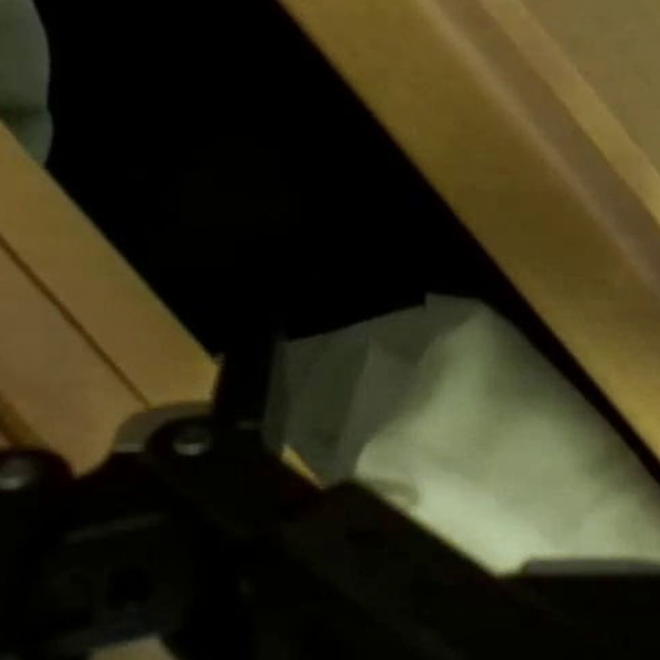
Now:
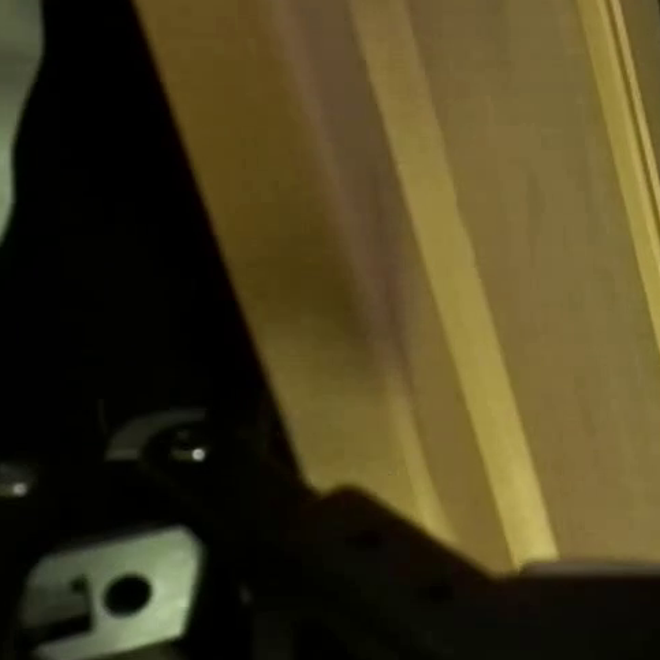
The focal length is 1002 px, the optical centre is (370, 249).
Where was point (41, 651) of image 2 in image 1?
on the gripper
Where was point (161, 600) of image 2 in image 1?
moved
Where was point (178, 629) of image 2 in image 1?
moved
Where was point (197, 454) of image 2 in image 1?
on the gripper
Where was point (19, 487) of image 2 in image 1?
on the gripper
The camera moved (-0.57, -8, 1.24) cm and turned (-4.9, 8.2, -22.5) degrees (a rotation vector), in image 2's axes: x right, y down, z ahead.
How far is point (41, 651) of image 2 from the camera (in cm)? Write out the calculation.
In image 1: it moves with the camera, so can't triangulate
Estimated depth: about 10.8 cm
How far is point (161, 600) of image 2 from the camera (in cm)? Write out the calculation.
In image 1: it moved, so can't triangulate
Estimated depth: about 11.6 cm
